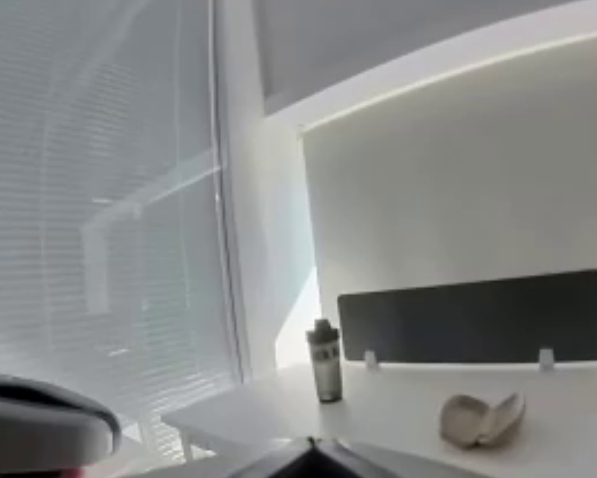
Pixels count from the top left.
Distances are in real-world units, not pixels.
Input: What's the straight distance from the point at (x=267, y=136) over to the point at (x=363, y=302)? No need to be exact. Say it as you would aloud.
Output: Seven hundred fifty-nine millimetres
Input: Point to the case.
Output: (x=485, y=419)
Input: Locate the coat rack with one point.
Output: No coat rack in view
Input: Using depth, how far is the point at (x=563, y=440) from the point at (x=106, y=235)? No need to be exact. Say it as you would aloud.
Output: One thousand eighty-three millimetres
